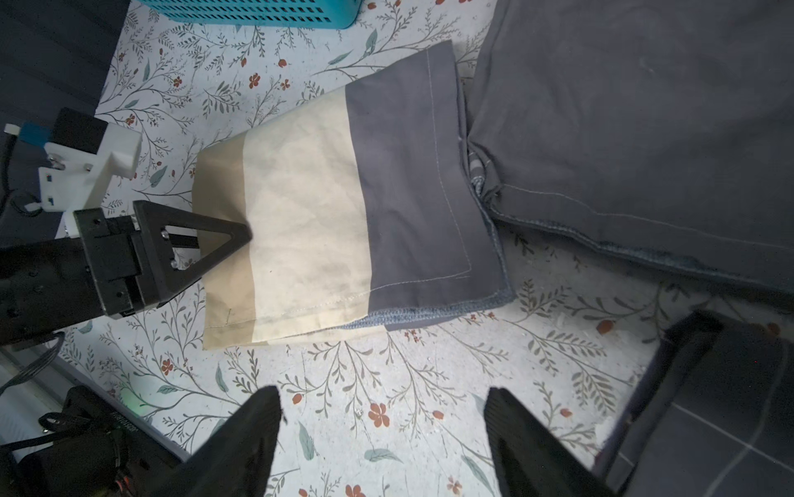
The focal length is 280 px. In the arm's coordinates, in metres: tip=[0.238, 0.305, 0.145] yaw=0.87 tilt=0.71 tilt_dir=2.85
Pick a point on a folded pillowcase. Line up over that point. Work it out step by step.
Folded pillowcase: at (321, 215)
Spot straight below the gripper: (442, 345)
Error right in the image ~ -0.092 m
Error up in the image ~ 0.096 m
Image right, in the arm's axes = (cos(yaw), sin(yaw)) = (cos(0.87), sin(0.87)) = (0.645, 0.764)
Image up, in the arm's axes = (-sin(yaw), cos(yaw)) = (-0.764, 0.645)
Move = error right * image right + error up * image up = -0.092 * (0.645, 0.764) + 0.096 * (-0.764, 0.645) = (-0.133, -0.008) m
Goal = tip + move = (0.238, 0.305) + (-0.133, -0.008) = (0.105, 0.297) m
Distance to move = sqrt((-0.133)**2 + (-0.008)**2) = 0.133 m
Already lined up (within 0.02 m)? 0.133 >= 0.02, so no
